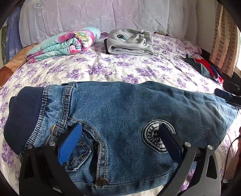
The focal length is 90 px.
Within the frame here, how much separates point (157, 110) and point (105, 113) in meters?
0.072

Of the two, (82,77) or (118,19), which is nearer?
(82,77)

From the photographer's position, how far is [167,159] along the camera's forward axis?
0.083 meters

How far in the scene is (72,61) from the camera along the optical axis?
0.276m

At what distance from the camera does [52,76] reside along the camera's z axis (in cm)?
21.3

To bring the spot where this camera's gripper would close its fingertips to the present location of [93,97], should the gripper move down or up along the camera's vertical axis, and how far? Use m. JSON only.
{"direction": "up", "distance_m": 0.037}

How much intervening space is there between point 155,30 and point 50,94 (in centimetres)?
86.4

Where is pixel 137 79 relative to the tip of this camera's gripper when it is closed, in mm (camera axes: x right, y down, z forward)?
(47, -85, 104)

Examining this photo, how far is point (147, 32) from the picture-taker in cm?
37.8

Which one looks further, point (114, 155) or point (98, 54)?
point (98, 54)

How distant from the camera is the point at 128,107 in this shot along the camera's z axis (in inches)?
4.85

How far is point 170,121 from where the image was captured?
0.369ft

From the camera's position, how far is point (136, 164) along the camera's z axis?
8.2cm

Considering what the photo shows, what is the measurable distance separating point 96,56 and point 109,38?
0.129 metres

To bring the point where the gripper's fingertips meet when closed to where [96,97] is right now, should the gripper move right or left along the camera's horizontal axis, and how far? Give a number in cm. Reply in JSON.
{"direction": "left", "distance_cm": 3.0}

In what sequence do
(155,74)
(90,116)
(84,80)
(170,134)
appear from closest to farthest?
(170,134), (90,116), (84,80), (155,74)

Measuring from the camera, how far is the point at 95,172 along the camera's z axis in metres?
0.074

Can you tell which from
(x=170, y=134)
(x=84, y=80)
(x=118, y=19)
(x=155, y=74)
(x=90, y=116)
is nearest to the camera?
(x=170, y=134)

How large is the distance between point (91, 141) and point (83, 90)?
0.207 ft

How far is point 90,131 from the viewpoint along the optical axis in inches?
3.95

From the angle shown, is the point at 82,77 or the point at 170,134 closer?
the point at 170,134

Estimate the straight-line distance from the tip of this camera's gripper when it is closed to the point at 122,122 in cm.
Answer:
2.0

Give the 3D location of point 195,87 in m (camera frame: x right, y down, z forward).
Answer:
(0.265, -0.043, 0.243)

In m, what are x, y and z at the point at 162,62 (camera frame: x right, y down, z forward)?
(0.192, -0.166, 0.363)

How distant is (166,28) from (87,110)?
89.9 cm

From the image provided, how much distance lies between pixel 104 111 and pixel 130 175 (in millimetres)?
83

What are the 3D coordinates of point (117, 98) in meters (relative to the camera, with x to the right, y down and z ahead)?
(-0.003, -0.001, 0.127)
